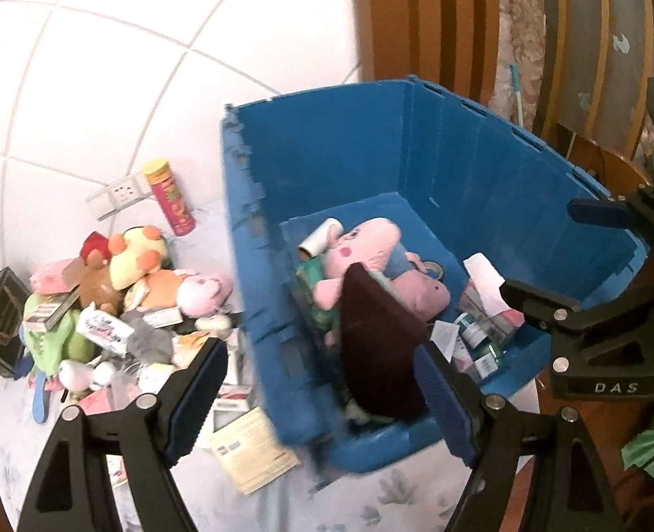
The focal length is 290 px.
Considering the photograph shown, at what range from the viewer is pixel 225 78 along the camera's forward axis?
577mm

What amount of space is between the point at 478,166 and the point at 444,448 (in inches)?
17.73

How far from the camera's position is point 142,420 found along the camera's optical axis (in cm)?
6.0

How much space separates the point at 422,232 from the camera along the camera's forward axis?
617 mm

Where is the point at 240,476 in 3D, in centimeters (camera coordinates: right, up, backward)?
(-11.9, -29.7, -31.3)

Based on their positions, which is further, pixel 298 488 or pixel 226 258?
pixel 226 258

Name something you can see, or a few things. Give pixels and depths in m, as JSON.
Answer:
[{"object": "blue container", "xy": [366, 193], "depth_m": 0.697}, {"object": "red canister", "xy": [171, 198], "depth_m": 0.611}, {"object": "cloth-covered table", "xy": [366, 512], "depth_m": 0.285}]

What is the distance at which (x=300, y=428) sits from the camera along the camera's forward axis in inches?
4.45

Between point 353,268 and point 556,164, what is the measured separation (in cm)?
31.0

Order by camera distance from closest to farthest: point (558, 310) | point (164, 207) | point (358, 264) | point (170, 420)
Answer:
point (170, 420), point (558, 310), point (358, 264), point (164, 207)

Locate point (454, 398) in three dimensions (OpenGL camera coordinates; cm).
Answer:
(4.0, -4.1, -7.6)

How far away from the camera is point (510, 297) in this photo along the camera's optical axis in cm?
13.9

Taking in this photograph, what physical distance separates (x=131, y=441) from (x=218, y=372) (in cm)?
4.8

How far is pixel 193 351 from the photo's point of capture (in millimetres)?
362

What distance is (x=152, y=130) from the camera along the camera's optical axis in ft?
1.89

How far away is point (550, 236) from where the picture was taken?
31.5 cm

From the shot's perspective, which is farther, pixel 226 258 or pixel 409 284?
pixel 226 258

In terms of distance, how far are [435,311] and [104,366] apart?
1.970ft
